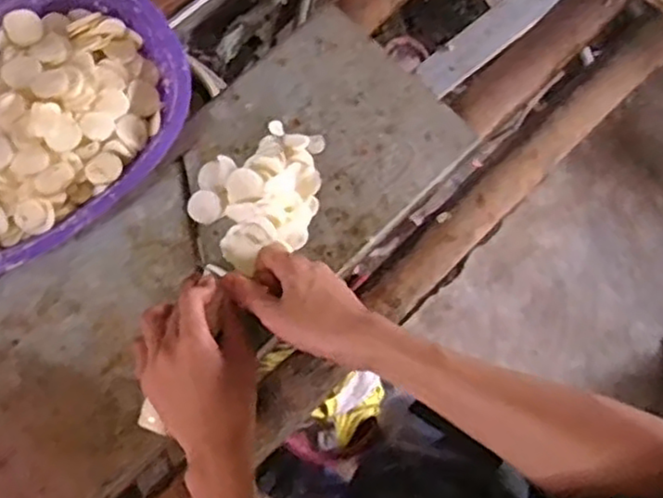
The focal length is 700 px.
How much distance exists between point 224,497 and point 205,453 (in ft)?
0.113

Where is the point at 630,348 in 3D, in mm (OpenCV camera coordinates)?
(668, 219, 1710)

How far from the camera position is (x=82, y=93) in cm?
60.6

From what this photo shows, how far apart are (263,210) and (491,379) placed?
245 mm

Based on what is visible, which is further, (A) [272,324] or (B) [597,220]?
(B) [597,220]

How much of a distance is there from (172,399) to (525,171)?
0.412m

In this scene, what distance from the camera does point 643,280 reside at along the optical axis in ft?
5.542

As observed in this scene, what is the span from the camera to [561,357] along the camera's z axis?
165.2cm

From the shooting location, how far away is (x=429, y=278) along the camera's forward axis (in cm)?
66.9

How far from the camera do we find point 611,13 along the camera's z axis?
0.744 m

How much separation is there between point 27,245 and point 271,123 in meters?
0.247

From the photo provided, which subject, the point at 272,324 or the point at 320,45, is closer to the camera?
the point at 272,324

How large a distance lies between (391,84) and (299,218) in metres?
0.171

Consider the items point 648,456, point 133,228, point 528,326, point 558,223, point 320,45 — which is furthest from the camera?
point 558,223

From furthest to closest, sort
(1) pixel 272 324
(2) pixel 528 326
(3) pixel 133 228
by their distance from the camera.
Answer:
(2) pixel 528 326, (3) pixel 133 228, (1) pixel 272 324

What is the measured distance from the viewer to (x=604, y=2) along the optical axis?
74.9 cm

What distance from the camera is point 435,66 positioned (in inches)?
44.54

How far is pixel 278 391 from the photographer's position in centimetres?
63.1

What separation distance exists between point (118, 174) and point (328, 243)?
20.0cm

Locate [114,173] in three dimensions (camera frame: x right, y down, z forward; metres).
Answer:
(-0.194, -0.067, 0.609)

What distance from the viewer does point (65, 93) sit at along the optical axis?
59.9 centimetres

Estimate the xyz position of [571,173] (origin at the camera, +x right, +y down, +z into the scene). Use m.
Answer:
(0.589, -0.191, 1.824)
